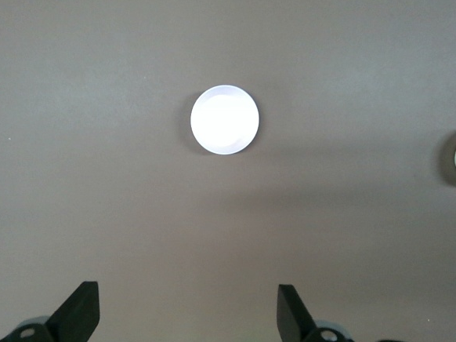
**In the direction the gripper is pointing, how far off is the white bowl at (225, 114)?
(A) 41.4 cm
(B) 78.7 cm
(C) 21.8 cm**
(A)

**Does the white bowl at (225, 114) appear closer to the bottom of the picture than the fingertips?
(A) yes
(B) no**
(B)

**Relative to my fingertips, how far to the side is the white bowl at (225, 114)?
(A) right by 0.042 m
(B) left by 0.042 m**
(A)

